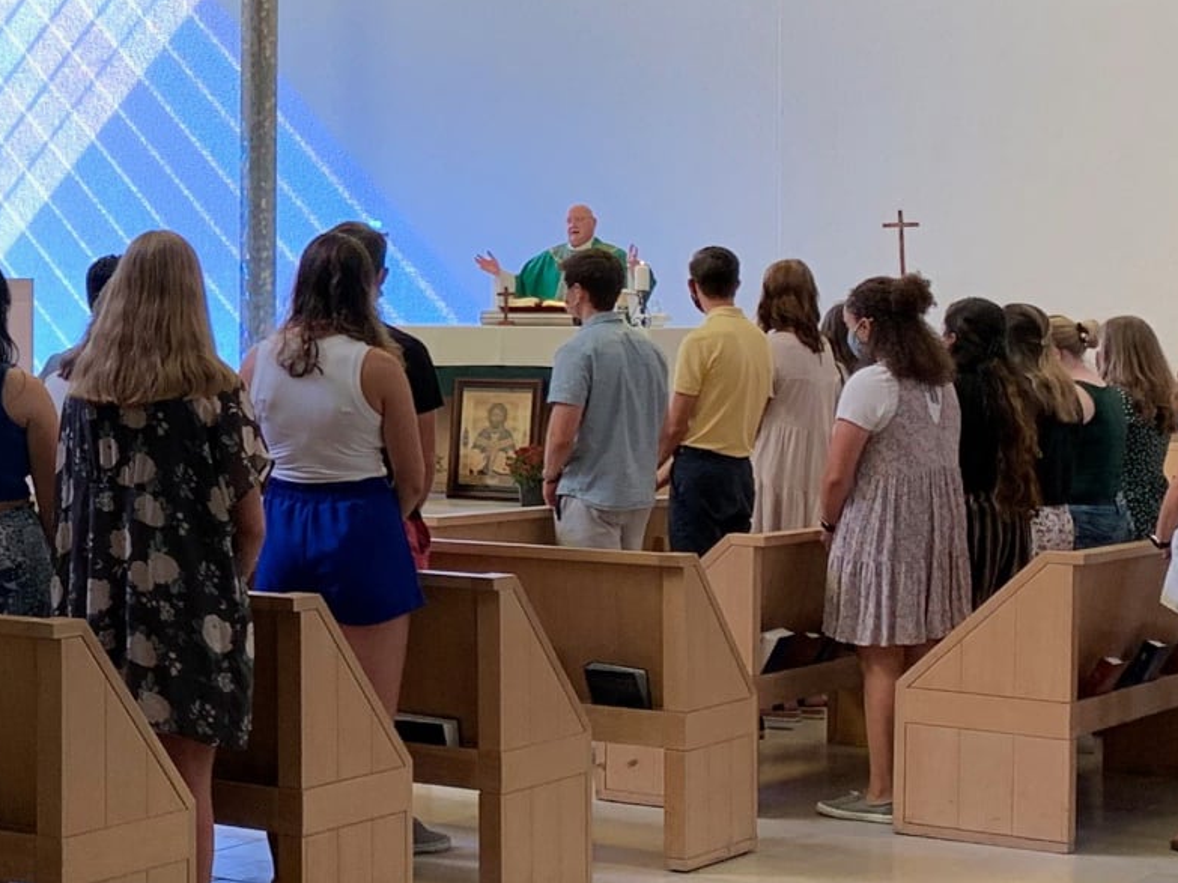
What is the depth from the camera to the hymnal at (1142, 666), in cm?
655.5
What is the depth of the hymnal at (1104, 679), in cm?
633.6
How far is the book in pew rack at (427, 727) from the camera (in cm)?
536.7
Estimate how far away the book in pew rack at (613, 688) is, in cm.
582.0
